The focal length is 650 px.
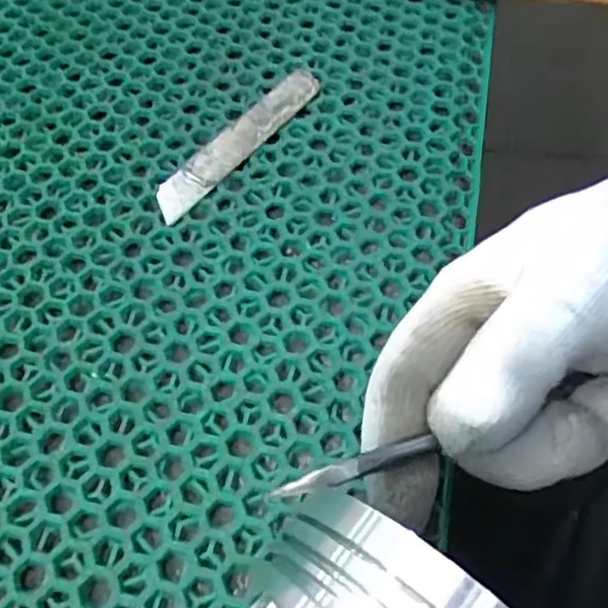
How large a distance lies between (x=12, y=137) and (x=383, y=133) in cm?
16.8

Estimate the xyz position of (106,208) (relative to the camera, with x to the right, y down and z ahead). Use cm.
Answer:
(-8.3, -4.0, 27.3)

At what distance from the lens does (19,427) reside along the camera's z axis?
224 mm

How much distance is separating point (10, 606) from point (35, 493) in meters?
0.033

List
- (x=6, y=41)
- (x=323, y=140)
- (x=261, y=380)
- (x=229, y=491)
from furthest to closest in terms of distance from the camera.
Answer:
1. (x=6, y=41)
2. (x=323, y=140)
3. (x=261, y=380)
4. (x=229, y=491)

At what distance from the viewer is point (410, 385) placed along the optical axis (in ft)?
0.612

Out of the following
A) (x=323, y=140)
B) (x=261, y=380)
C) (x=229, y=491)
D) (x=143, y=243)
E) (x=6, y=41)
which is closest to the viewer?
(x=229, y=491)

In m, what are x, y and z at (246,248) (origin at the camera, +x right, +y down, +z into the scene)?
(-0.023, -0.022, 0.262)

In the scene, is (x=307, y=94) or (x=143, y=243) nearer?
(x=143, y=243)

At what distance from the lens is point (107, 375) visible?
0.235 m

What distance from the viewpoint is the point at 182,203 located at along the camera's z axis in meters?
0.273

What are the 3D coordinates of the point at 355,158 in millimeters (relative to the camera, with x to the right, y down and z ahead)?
(23, -64, 285)

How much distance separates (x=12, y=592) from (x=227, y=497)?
6.9 centimetres

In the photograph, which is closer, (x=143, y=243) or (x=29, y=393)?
(x=29, y=393)

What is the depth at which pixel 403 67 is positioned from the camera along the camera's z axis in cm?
31.5

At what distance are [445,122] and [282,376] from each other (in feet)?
0.468

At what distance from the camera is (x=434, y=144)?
0.288 m

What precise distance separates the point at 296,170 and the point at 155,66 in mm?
98

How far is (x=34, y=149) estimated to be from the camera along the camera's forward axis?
0.291m

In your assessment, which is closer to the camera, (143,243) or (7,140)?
(143,243)

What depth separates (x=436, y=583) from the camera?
143 millimetres

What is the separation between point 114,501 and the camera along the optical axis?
0.210m

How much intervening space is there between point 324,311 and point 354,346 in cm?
1.8
